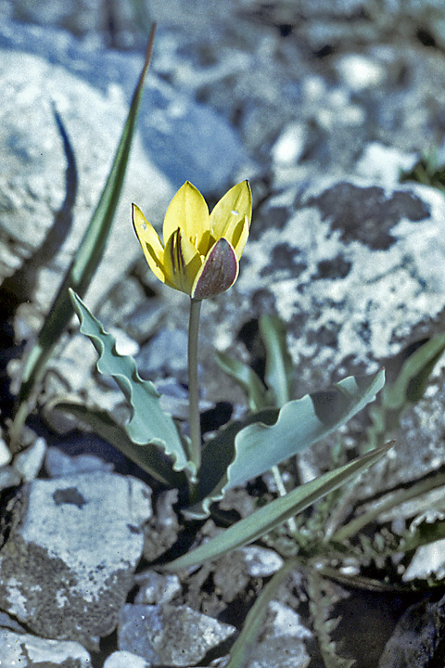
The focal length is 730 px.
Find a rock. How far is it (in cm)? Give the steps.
Pixel: (170, 634)
Edges: (118, 629), (228, 637)
Size in the image = sqrt((228 - 118)^2 + (637 - 629)^2) = 110 px
Real size: about 4.3 cm
Depth = focal length * real size / size in the image = 730 * 4.3 / 110 = 28.5 cm
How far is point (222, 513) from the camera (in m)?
0.32
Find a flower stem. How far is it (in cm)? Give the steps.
Pixel: (194, 382)
Edges: (192, 299), (197, 468)
Size in the image = sqrt((197 - 192)^2 + (468 - 299)^2) = 169 px
Real size: about 6.5 cm
Depth = focal length * real size / size in the image = 730 * 6.5 / 169 = 28.1 cm
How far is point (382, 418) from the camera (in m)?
0.33
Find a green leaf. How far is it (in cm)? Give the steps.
Pixel: (81, 263)
Edges: (14, 441), (153, 26)
Size in the image = sqrt((153 - 14)^2 + (441 - 26)^2) = 438 px
Real size: about 19.2 cm
Depth = focal length * real size / size in the image = 730 * 19.2 / 438 = 32.0 cm
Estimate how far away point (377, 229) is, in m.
0.38
